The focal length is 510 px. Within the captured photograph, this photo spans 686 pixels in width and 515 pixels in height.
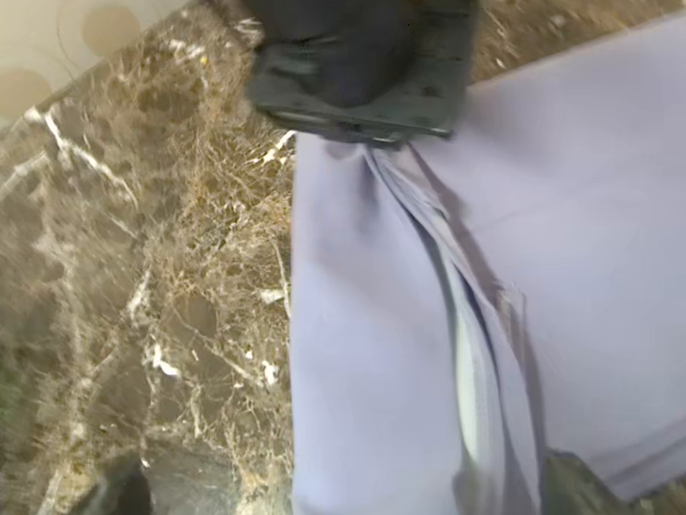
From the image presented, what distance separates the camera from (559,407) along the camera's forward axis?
0.237m

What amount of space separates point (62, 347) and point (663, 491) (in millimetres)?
326

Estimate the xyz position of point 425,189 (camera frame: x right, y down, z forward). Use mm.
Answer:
(49, -38, 298)

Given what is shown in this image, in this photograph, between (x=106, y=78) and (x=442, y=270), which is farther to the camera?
(x=106, y=78)

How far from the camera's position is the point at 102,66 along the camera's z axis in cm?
46.4

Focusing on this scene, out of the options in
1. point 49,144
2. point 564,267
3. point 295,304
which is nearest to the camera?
point 564,267

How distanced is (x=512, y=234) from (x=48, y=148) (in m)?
0.382

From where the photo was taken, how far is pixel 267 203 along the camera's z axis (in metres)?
0.334

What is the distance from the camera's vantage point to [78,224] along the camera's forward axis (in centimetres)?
37.6

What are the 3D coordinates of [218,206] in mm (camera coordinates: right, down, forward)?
(-85, -33, 346)

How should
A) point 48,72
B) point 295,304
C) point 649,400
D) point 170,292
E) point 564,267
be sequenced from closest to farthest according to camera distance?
point 649,400 < point 564,267 < point 295,304 < point 170,292 < point 48,72

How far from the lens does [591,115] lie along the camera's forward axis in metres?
0.292

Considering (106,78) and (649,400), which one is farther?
(106,78)

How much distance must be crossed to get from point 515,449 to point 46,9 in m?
0.535

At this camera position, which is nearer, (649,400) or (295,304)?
(649,400)

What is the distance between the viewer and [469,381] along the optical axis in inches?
9.74

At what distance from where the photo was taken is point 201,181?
1.183 feet

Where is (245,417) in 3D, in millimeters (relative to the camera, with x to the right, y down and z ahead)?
(-50, 75, 275)

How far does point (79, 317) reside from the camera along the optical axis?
0.336 metres

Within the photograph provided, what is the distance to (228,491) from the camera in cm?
26.1

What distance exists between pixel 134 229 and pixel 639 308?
309mm

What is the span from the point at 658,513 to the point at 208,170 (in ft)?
1.002

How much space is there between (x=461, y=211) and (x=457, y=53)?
99mm
